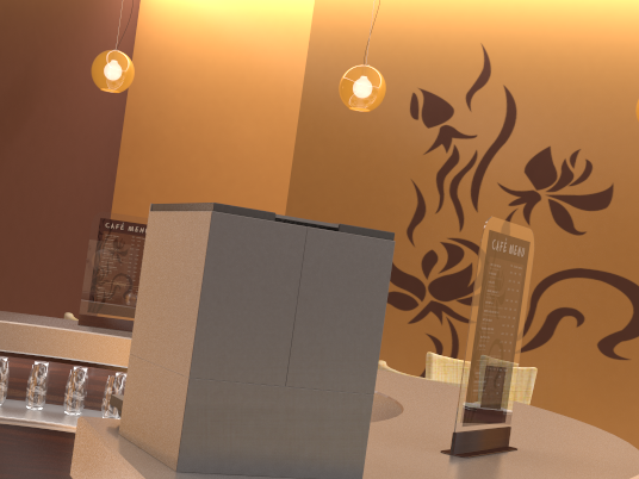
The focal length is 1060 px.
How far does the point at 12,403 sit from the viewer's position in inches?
138

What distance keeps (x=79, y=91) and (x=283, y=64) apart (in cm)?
160

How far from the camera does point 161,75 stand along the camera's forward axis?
28.4ft

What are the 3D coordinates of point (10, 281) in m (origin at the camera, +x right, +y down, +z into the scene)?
(-2.18, 0.30, 7.35)

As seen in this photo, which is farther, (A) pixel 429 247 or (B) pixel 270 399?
(A) pixel 429 247

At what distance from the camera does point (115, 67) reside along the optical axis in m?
7.18

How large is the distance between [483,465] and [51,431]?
1872 millimetres

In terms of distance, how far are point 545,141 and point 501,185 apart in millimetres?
436

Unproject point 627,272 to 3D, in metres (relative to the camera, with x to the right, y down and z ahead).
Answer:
(2.13, 0.23, 7.46)

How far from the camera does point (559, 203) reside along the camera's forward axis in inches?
301

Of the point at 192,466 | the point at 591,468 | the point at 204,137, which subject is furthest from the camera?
the point at 204,137

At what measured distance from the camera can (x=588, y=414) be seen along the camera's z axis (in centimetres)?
746

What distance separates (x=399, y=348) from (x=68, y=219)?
2.71 meters

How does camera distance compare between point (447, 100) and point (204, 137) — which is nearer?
point (447, 100)

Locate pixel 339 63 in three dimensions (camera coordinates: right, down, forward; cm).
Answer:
(15, -135, 821)

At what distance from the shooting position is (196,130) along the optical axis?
28.0 ft

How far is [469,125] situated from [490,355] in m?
6.12

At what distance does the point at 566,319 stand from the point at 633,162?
46.7 inches

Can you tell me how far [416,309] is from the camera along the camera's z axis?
7.88m

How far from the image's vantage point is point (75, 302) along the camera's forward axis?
27.2 ft

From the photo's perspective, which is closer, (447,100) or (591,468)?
(591,468)

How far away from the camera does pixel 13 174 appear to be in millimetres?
7231

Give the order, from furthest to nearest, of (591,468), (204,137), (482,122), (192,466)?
(204,137)
(482,122)
(591,468)
(192,466)
